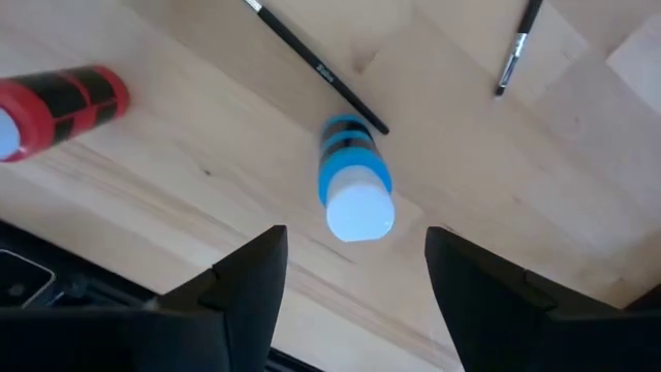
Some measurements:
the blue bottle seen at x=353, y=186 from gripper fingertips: 25 millimeters
